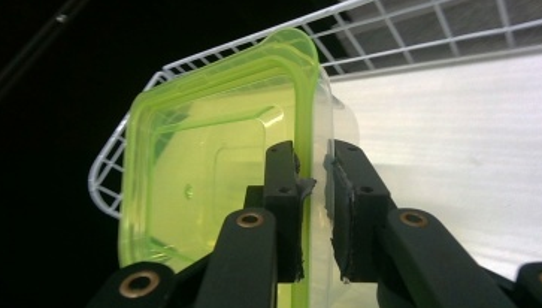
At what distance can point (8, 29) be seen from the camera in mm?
929

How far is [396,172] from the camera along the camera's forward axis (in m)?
0.156

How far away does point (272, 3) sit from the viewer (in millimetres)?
1474

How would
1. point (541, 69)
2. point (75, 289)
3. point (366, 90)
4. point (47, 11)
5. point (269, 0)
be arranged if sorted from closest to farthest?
point (541, 69)
point (366, 90)
point (47, 11)
point (75, 289)
point (269, 0)

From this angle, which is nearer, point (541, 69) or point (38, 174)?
point (541, 69)

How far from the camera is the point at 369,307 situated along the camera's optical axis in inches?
4.79

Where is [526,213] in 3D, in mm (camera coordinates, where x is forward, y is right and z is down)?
(113, 92, 21)

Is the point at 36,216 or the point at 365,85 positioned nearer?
the point at 365,85

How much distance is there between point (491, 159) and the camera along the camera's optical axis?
5.12 inches

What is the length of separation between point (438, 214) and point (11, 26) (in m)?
1.194

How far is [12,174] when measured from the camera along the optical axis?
0.975m

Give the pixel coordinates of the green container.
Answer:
(214,172)

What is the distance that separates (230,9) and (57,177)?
3.005 feet

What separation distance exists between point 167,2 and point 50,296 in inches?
42.77

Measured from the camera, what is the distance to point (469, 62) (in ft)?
0.530

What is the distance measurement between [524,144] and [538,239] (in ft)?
0.127

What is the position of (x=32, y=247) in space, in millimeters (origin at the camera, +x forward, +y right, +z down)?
(1032, -739, 289)

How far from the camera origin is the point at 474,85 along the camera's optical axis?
0.153 metres
